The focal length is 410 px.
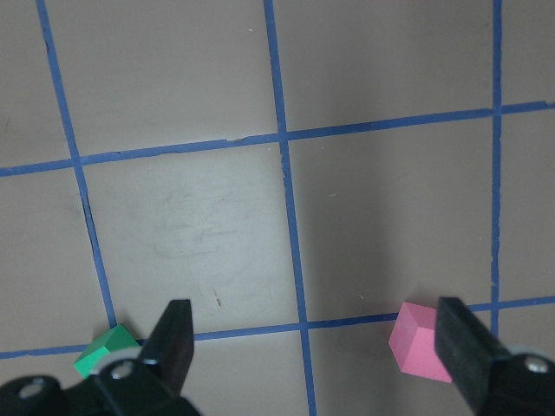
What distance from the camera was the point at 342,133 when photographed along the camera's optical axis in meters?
0.45

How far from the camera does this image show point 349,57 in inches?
17.07

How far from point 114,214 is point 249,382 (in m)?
0.27

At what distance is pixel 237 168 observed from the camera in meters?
0.46

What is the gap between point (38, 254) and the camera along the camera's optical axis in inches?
19.04

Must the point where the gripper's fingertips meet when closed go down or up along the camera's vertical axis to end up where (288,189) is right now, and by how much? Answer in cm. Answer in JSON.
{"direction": "up", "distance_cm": 5.9}

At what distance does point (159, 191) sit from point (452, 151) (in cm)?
33.5

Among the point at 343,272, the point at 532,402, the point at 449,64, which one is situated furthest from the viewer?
the point at 343,272

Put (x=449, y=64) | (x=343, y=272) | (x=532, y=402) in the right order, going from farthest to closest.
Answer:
(x=343, y=272)
(x=449, y=64)
(x=532, y=402)

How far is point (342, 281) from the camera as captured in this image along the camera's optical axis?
493 mm

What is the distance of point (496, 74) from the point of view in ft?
1.44

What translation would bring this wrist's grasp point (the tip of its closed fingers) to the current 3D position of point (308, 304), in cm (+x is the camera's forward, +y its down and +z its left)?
(34.1, 8.2, -1.8)

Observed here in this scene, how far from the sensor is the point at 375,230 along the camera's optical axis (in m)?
0.48

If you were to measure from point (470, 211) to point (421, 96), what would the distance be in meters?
0.15

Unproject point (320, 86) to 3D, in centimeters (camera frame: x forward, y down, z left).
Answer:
(44.0, -13.1, -3.9)

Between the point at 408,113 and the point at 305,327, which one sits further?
the point at 305,327

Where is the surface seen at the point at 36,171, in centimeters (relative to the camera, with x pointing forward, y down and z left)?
(46.0, -4.1, 28.2)

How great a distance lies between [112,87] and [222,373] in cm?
37.1

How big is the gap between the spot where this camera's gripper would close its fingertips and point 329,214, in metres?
0.32

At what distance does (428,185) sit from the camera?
46.6 cm

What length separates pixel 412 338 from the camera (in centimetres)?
44.6

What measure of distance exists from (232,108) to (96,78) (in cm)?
15.0

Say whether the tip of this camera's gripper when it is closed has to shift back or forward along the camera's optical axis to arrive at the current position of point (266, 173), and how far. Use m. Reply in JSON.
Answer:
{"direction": "forward", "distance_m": 0.303}

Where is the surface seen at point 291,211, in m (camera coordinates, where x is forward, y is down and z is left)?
(0.472, 0.006, -0.008)

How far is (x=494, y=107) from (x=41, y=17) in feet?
1.62

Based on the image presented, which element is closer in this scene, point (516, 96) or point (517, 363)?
point (517, 363)

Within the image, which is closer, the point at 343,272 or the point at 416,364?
the point at 416,364
